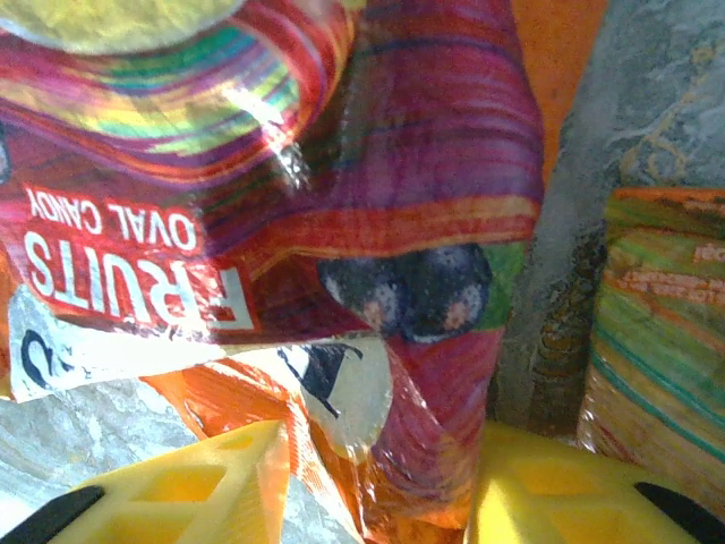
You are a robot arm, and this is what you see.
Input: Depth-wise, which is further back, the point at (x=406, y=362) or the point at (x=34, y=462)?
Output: point at (x=34, y=462)
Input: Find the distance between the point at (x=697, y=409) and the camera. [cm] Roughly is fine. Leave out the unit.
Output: 6
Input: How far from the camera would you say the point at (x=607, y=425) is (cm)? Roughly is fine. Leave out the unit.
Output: 7
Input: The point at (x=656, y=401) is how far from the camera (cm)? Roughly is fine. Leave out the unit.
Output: 7
